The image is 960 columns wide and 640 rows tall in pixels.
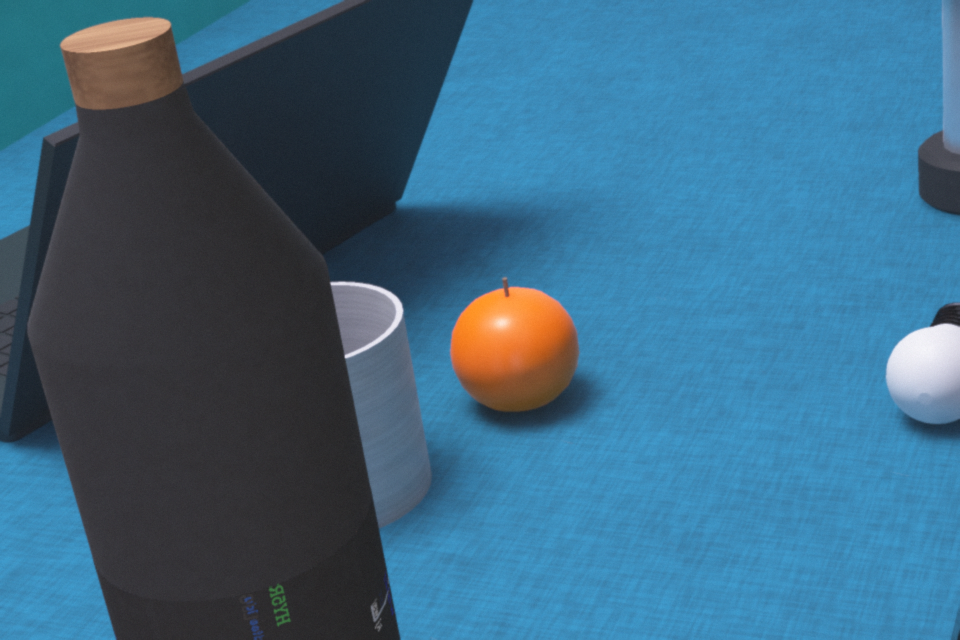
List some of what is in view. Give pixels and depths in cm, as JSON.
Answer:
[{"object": "bottle", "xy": [198, 375], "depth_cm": 44.2}]

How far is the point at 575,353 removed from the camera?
846mm

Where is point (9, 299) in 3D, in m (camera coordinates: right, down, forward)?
(-0.305, -0.013, 1.061)

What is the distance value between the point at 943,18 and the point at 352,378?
456 millimetres

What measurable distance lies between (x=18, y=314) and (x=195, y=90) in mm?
147

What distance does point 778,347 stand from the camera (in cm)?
88.6

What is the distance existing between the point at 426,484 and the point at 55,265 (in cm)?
37.2

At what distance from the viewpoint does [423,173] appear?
1196 millimetres

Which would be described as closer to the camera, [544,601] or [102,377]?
[102,377]

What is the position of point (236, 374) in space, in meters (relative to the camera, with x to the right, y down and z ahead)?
(-0.066, 0.015, 0.446)

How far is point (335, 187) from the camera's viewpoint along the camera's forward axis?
1037mm

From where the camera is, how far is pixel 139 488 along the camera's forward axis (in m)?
0.46

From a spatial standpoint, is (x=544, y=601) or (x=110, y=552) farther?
(x=544, y=601)

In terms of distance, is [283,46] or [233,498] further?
[283,46]

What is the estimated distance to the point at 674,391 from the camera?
85.9 cm

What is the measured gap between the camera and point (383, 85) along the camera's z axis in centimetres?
99.8

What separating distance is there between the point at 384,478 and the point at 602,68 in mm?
667

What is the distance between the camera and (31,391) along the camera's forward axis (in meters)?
0.89
